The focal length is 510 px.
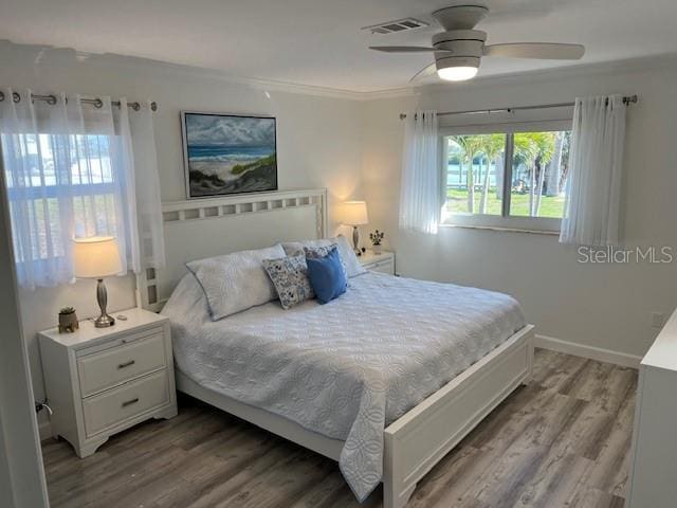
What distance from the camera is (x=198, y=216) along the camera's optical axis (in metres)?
3.90

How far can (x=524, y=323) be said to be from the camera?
148 inches

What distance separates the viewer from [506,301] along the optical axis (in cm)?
367

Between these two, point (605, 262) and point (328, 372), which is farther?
point (605, 262)

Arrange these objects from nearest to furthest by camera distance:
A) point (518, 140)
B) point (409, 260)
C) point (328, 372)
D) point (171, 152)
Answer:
point (328, 372)
point (171, 152)
point (518, 140)
point (409, 260)

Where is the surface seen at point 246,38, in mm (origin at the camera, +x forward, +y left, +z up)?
(2770, 494, 1163)

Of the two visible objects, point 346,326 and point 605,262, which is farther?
point 605,262

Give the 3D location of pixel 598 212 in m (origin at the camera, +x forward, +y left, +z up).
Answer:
(4.01, -2.03, 0.33)

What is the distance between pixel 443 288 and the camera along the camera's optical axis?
3994 millimetres

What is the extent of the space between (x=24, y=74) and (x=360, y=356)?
8.10 feet

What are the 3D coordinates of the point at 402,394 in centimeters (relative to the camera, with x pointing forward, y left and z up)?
(255, -32, -70)

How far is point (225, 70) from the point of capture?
3750 millimetres

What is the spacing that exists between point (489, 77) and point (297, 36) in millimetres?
2259

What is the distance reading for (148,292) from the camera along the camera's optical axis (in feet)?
11.9

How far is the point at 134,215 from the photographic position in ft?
11.1

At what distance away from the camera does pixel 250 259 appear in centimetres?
374

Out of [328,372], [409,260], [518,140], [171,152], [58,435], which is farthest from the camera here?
[409,260]

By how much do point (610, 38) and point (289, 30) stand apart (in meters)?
1.86

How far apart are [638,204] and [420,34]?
7.67 feet

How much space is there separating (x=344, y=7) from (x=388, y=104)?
3061 mm

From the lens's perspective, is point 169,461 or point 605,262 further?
point 605,262

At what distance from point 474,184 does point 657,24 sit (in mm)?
2260

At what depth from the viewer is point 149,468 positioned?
288 centimetres
